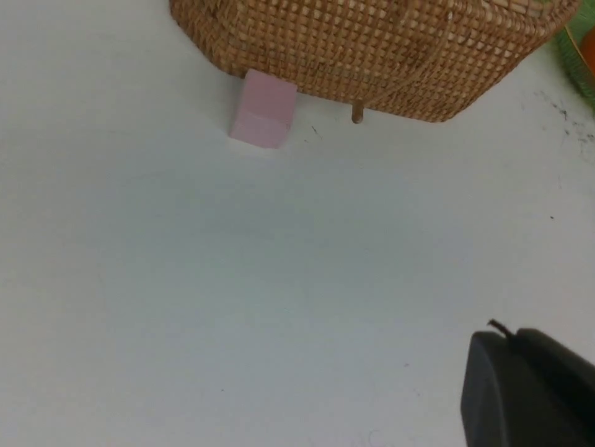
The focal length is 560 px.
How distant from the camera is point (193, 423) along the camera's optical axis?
0.319m

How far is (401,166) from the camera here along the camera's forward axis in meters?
0.451

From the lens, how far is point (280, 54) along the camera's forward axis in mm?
377

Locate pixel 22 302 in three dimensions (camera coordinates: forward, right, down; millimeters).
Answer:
(312, -154, 44)

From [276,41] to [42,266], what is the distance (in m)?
0.200

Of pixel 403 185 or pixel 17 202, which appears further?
pixel 403 185

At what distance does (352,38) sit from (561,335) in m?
0.283

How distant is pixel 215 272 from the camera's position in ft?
1.180

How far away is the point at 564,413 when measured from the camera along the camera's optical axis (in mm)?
85

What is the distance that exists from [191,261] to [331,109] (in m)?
0.173

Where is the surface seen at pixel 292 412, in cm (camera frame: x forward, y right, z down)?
(34.3, -0.3, 11.6)

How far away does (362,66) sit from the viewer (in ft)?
1.259

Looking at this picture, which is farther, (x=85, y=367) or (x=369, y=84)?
(x=369, y=84)

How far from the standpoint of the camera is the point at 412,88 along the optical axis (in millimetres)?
406

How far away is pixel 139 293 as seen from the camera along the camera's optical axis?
0.337 metres

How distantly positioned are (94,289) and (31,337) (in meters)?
0.042

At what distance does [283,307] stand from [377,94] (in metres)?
0.172

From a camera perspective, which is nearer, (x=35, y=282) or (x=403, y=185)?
(x=35, y=282)

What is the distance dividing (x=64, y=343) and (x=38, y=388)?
26 mm

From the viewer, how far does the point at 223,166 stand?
0.391 m

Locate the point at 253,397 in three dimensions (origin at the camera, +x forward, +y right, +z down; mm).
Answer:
(338, -27, 105)
